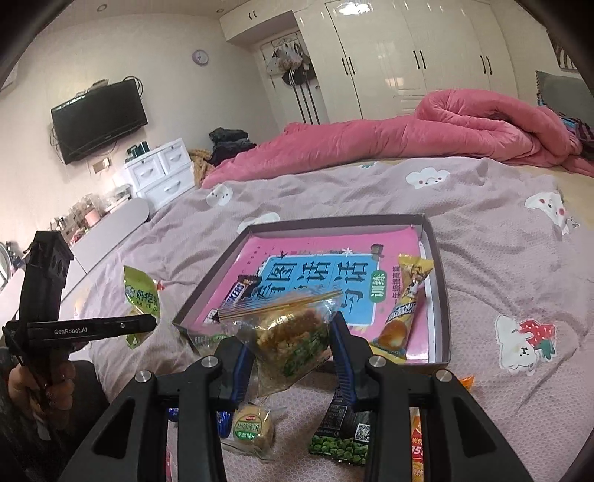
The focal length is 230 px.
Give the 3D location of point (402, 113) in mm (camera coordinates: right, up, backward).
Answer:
(1165, 1576, -1884)

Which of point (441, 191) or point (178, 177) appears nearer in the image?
point (441, 191)

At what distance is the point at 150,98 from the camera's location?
1305 mm

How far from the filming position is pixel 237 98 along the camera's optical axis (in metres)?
2.282

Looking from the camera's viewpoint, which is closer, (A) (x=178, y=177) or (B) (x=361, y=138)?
(B) (x=361, y=138)

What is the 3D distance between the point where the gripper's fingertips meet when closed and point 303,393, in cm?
9.6

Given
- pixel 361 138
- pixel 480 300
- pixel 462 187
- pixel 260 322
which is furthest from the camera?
pixel 361 138

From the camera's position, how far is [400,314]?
17.6cm

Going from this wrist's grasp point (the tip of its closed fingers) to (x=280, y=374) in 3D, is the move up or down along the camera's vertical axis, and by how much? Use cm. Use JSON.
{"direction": "down", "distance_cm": 1.9}

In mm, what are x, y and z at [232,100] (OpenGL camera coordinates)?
(-763, 1950, -2221)

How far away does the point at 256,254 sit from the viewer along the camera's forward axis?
0.370 meters

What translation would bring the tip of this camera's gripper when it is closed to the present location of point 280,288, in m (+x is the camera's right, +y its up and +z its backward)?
(-0.020, -0.001, -0.164)

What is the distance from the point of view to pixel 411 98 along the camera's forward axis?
1.718 metres

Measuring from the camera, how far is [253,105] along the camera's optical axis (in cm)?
258.6

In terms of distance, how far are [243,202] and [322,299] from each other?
20.04 inches

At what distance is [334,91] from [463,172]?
7.811ft

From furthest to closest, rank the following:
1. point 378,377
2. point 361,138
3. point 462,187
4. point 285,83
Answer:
1. point 285,83
2. point 361,138
3. point 462,187
4. point 378,377

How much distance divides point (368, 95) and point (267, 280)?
2.550m

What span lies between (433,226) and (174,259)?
1.590 feet

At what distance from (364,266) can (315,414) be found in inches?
7.34

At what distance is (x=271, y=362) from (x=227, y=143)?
2291mm

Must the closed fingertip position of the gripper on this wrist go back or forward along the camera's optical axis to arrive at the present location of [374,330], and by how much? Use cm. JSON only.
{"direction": "forward", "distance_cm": 7.6}

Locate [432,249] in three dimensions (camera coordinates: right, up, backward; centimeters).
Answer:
(16.8, 1.2, -24.0)

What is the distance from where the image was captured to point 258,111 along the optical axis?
269.3cm

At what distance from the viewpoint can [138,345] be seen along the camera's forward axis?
0.620 ft

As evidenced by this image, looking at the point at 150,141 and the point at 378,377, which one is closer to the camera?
the point at 378,377

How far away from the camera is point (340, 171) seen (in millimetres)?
520
